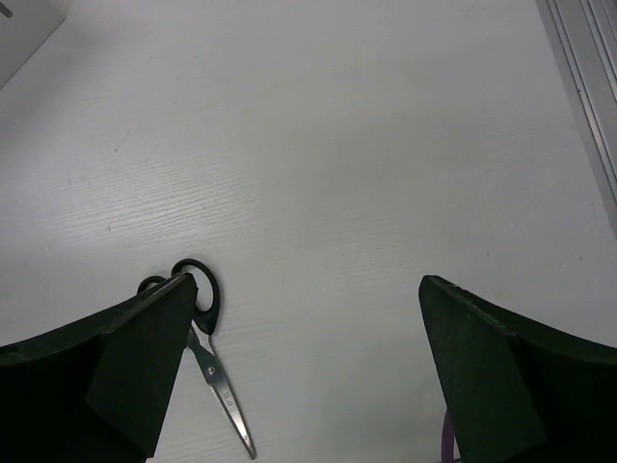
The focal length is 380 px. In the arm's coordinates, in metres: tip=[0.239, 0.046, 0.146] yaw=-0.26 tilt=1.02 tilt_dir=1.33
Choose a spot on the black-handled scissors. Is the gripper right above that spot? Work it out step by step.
Black-handled scissors: pixel (204, 350)
Going straight down, the gripper lands at: (314, 288)
Error right in the picture ≈ -0.085 m
Error up in the picture ≈ -0.047 m
Picture right, in the arm's axes = (cos(yaw), sin(yaw)) = (cos(-0.26), sin(-0.26)) = (0.966, -0.257)
Picture up, in the arm's axes = (-sin(yaw), cos(yaw)) = (0.257, 0.966)
Move = error right * picture right + error up * picture up = -0.085 * (0.966, -0.257) + (-0.047) * (0.257, 0.966) = (-0.094, -0.024) m
Goal = tip + move = (0.239, 0.046) + (-0.094, -0.024) = (0.145, 0.022) m
Distance to move = sqrt((-0.094)^2 + (-0.024)^2) = 0.097 m
Lined up (within 0.02 m)? 0.097 >= 0.02, so no
